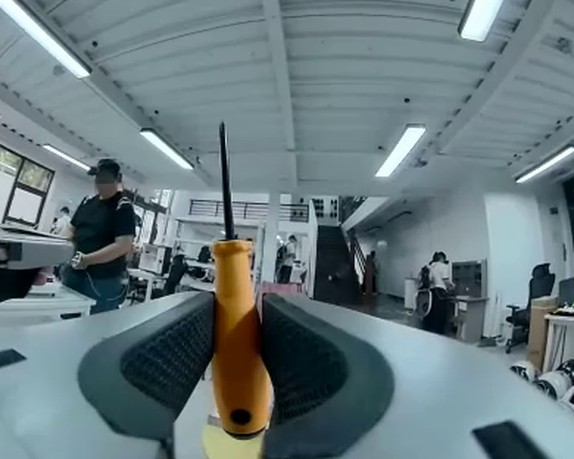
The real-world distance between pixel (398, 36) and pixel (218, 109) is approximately 6.8 ft.
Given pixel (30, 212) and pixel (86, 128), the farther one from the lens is pixel (30, 212).
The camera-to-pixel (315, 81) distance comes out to 6.4 ft.
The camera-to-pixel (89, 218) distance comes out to 4.1 ft.
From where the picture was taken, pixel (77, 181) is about 14.1 ft away.
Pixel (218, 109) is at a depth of 7.8 ft.
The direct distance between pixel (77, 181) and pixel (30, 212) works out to 5.3 ft.
